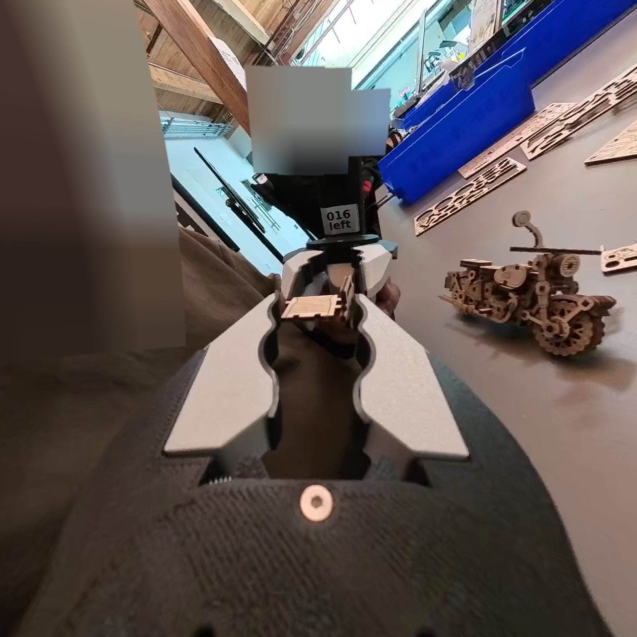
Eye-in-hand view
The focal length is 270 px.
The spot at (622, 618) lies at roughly 94 millimetres from the camera.
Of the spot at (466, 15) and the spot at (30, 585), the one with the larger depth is the spot at (466, 15).
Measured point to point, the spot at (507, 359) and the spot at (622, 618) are 129 millimetres apart.
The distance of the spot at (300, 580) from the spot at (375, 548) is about 13 millimetres.
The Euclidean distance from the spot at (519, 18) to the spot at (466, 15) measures 2366 millimetres.
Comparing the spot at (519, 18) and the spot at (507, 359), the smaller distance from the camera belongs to the spot at (507, 359).
